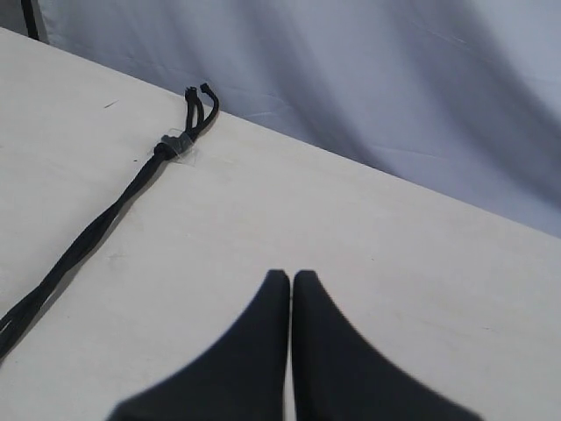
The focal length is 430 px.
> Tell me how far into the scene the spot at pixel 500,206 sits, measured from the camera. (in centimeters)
Roughly 90.4 cm
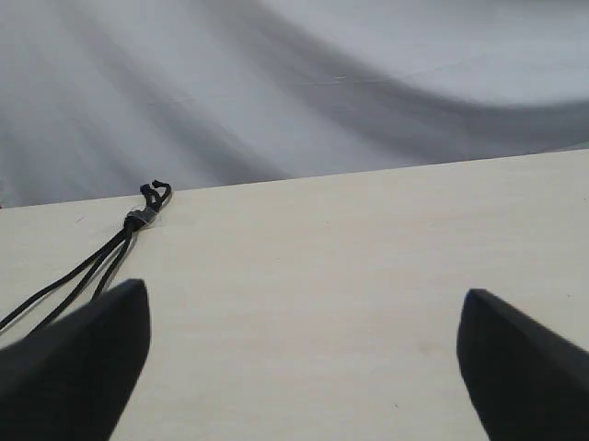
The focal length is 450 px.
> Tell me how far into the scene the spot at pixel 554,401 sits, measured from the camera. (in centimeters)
Roughly 6.9 cm
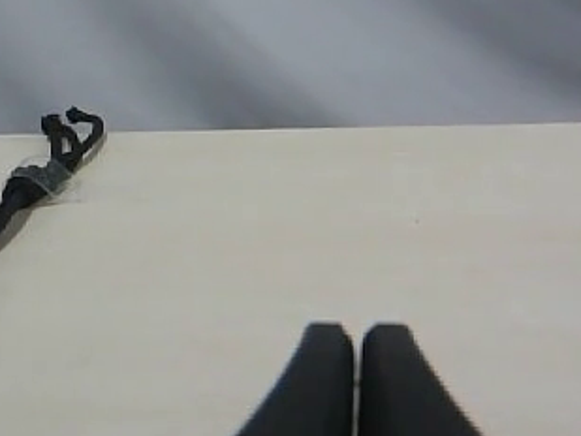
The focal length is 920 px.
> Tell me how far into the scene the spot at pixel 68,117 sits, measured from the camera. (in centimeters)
Roughly 81.5 cm
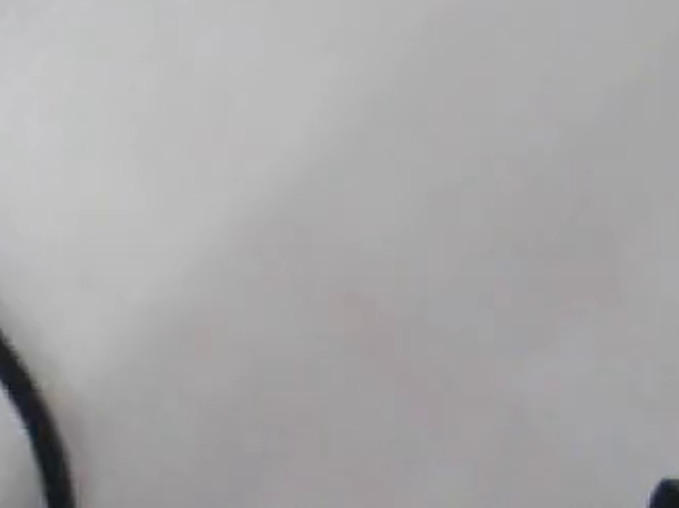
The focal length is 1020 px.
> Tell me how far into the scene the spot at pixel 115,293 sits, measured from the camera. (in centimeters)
Roughly 25.2 cm
